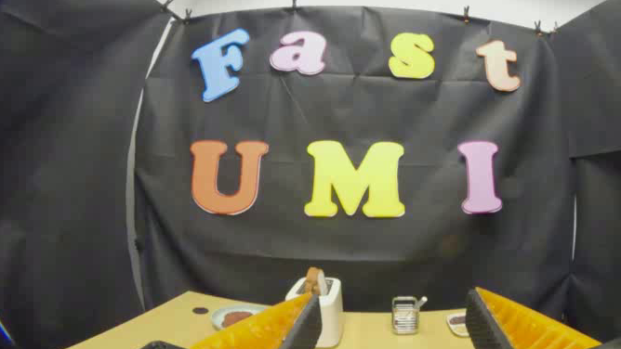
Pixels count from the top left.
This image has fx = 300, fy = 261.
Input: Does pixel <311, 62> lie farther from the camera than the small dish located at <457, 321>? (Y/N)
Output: Y.
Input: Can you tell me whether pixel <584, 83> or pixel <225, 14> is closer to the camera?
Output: Pixel <584, 83>.
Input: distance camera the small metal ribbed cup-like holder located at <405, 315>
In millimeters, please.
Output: 721 mm.
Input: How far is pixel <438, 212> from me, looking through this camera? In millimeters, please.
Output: 977 mm.
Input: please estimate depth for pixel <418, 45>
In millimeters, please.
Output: 1176 mm.
